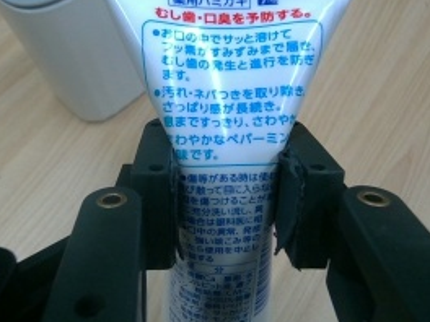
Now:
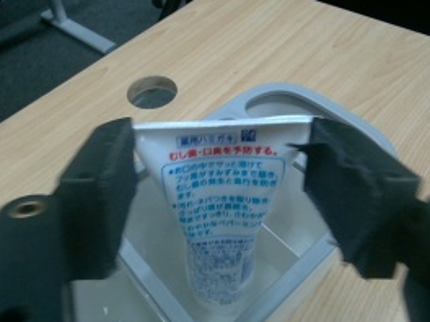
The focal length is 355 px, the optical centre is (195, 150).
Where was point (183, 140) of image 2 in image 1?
moved
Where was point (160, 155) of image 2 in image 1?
moved
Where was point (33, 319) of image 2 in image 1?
on the gripper
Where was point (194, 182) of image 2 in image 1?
moved
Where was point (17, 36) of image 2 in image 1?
out of view
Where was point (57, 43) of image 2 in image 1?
out of view
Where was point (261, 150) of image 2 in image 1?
moved
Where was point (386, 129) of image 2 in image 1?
out of view
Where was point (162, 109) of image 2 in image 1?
out of view
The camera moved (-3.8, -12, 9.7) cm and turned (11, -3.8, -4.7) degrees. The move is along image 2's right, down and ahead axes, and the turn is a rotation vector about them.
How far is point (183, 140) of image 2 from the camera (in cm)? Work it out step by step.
Match in image 1: it moved, so can't triangulate
Estimated depth ~ 10.0 cm
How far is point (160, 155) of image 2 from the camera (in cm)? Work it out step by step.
Match in image 1: it moved, so can't triangulate
Estimated depth ~ 10.3 cm
